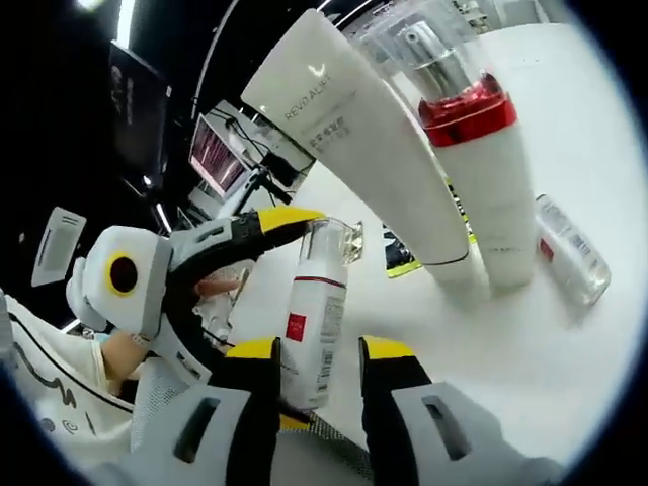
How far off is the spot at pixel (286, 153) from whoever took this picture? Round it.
The spot at pixel (286, 153) sits about 339 cm away.
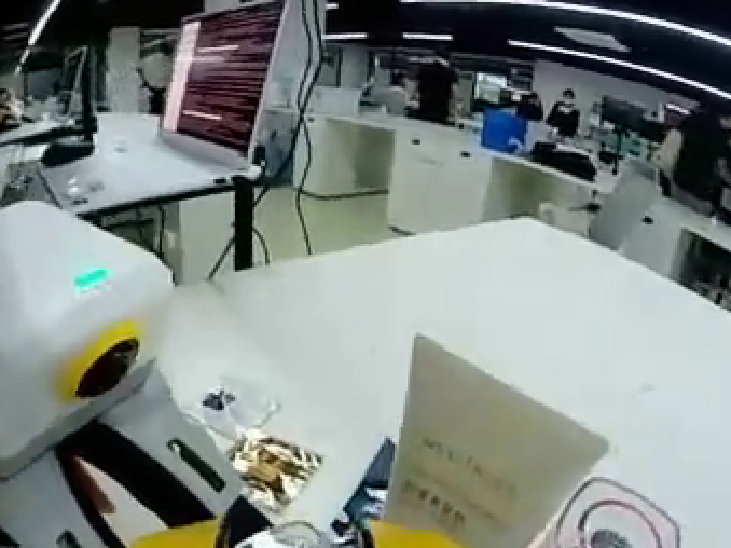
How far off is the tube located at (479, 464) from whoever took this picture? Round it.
The tube located at (479, 464) sits about 11 cm away.
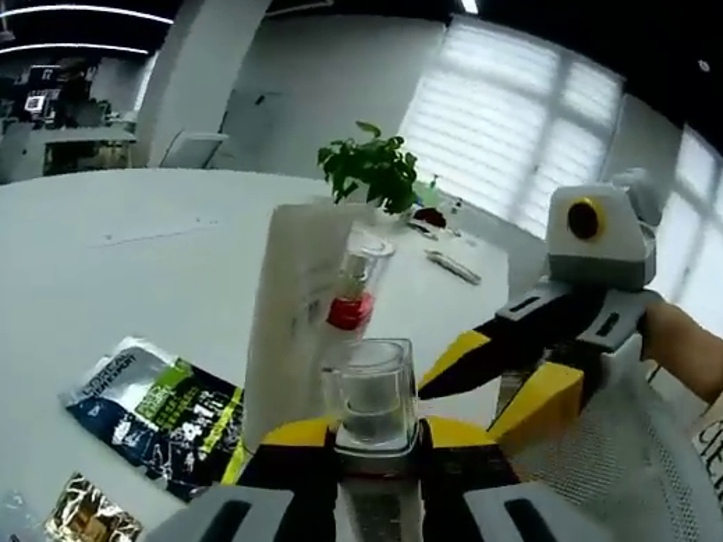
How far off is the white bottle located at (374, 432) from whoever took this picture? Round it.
The white bottle located at (374, 432) sits about 8 cm away.
